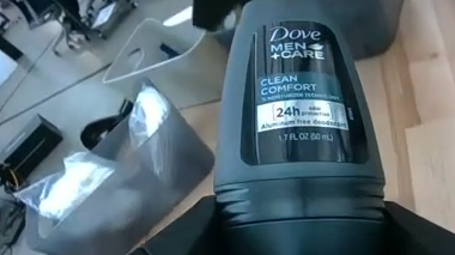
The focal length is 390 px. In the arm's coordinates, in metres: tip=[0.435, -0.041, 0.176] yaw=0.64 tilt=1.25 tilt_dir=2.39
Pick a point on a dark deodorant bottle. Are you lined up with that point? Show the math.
Dark deodorant bottle: pixel (298, 174)
Where the gripper would land, going straight down: (299, 215)
Offset right in the image ≈ 0.010 m
Offset up in the image ≈ -0.008 m (measured in the arm's xy plane; from this camera angle, the point appears above the landing spot)
Image right, in the arm's axes = (cos(yaw), sin(yaw)) = (cos(0.64), sin(0.64)) = (0.802, 0.597)
Image up, in the arm's axes = (-sin(yaw), cos(yaw)) = (-0.597, 0.802)
Move = offset right × image right + offset up × image up = 0.010 × (0.802, 0.597) + (-0.008) × (-0.597, 0.802) = (0.013, 0.000) m
New position = tip + move = (0.435, -0.041) + (0.013, 0.000) = (0.448, -0.041) m
Length of the move = √(0.013² + 0.000²) = 0.013 m
Lined up (within 0.02 m)? 0.013 < 0.02, so yes
